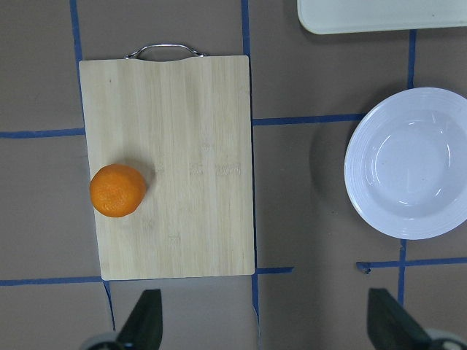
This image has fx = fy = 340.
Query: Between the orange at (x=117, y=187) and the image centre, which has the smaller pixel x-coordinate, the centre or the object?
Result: the object
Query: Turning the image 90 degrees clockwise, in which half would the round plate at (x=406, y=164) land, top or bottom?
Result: bottom
